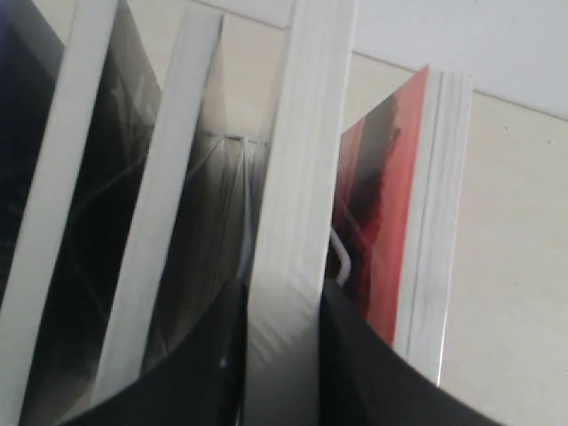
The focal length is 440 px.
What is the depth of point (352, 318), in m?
0.088
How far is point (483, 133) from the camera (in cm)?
38.6
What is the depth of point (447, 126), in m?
0.148
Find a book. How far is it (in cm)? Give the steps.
Location: (143, 264)
Edge pixels: (136, 204), (175, 213)
Apparent size = sqrt((175 - 136)^2 + (213 - 204)^2) = 40 px
Real size ≈ 1.1 cm
Distance = focal length * real size / apparent size = 440 * 1.1 / 40 = 12.1 cm
